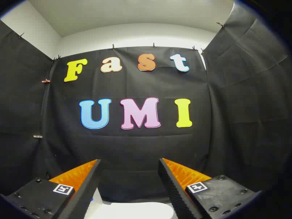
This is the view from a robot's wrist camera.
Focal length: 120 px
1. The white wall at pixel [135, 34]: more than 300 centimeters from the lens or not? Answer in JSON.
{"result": false}
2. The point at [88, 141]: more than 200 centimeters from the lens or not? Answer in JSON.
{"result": false}
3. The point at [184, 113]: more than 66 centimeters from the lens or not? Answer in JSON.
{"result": true}
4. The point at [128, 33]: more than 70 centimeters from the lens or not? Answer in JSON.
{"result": true}
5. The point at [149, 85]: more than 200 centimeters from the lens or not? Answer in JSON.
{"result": false}
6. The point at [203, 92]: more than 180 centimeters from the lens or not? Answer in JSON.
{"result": false}
